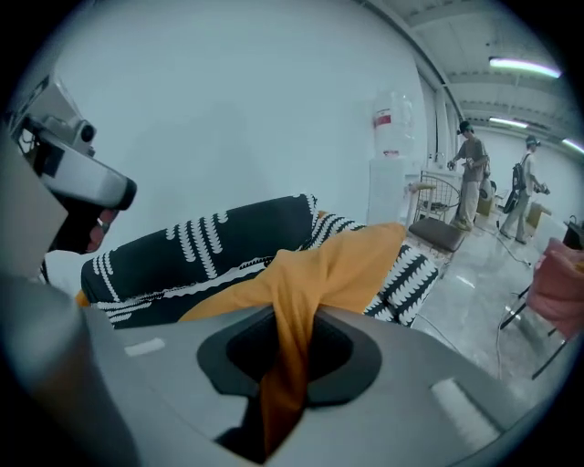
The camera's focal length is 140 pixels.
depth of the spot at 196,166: 516 millimetres
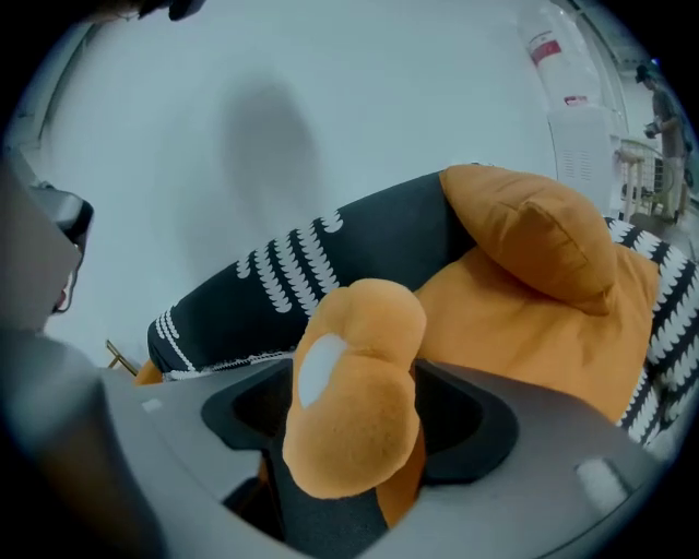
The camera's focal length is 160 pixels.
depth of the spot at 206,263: 426 millimetres
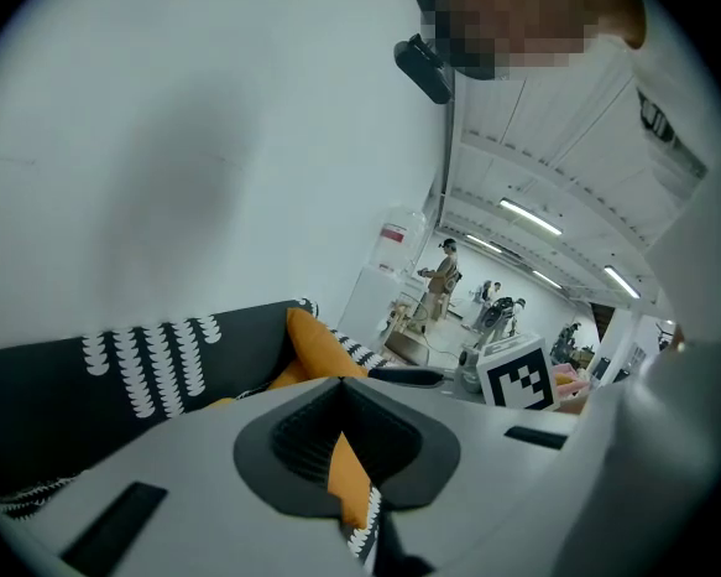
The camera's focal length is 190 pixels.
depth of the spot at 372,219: 1104 millimetres
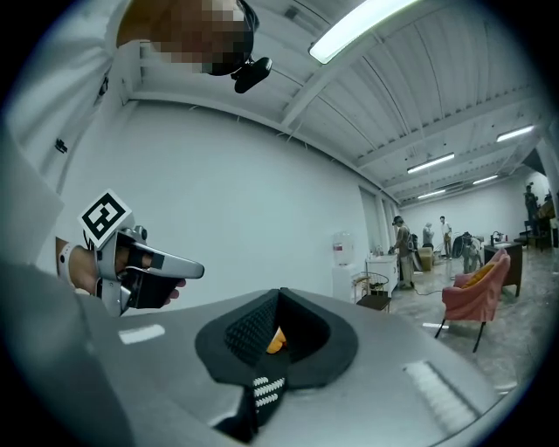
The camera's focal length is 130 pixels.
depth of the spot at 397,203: 4409 millimetres
